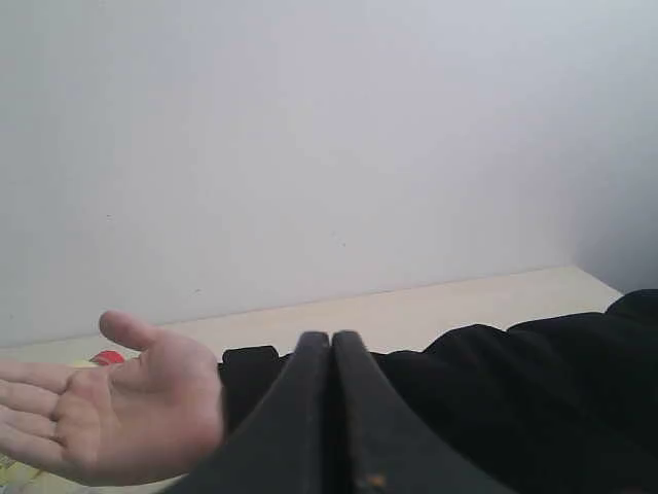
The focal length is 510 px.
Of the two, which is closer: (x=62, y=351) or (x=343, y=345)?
(x=343, y=345)

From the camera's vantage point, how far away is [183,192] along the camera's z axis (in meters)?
0.650

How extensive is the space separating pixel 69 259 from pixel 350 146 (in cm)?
39.1

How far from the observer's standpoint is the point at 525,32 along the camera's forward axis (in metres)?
0.642

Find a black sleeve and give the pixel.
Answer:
(494, 381)

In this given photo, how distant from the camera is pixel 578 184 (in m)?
0.722

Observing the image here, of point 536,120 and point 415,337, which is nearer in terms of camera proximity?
point 415,337

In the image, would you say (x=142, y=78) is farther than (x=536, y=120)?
No

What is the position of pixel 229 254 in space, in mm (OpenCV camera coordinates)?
(-132, 38, 687)

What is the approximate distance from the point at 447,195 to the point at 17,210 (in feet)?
1.813

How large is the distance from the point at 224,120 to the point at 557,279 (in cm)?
49.2

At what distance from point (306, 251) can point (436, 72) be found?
289 millimetres

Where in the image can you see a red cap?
(108, 357)

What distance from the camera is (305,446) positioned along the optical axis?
71 mm

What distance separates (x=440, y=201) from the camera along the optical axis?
0.702 metres

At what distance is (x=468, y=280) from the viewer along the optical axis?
0.721m

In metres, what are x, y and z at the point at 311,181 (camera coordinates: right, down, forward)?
(-0.022, -0.060, 0.668)

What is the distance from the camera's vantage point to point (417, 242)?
71.8 centimetres

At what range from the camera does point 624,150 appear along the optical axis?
714 millimetres
